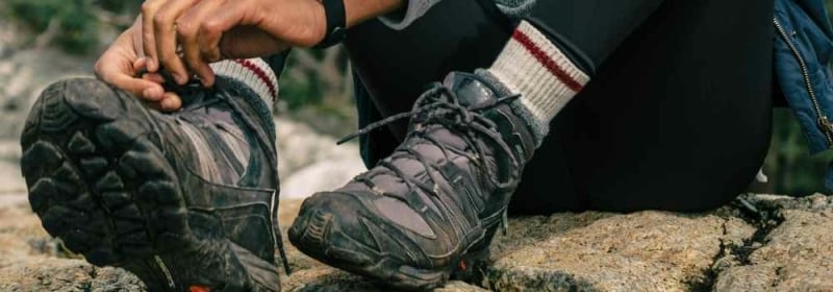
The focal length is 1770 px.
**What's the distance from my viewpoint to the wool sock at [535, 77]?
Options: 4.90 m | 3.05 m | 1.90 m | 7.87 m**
1.90 m

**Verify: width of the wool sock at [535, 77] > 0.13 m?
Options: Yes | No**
No

